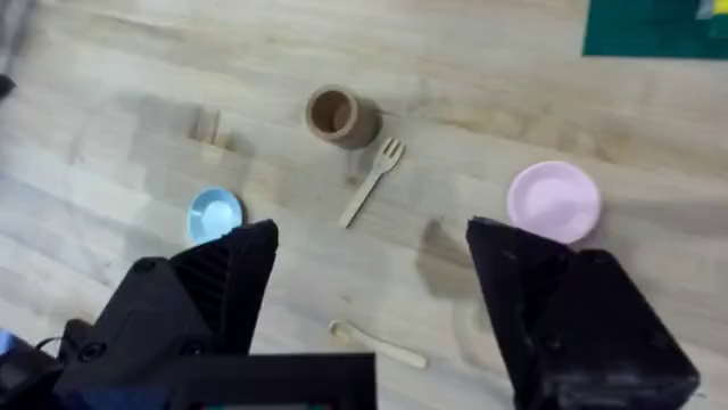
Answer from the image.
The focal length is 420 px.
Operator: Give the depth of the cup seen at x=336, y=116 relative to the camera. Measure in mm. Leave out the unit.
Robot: 468
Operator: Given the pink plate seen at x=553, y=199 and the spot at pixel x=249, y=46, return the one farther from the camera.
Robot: spot at pixel x=249, y=46
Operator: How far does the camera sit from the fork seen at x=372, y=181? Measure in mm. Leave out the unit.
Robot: 458
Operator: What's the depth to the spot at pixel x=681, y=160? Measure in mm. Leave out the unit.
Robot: 367
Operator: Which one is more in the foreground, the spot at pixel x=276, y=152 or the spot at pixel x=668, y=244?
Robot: spot at pixel x=668, y=244
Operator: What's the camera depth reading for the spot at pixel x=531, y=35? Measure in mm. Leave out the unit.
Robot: 416
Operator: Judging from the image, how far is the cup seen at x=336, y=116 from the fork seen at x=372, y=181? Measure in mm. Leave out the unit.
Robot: 85
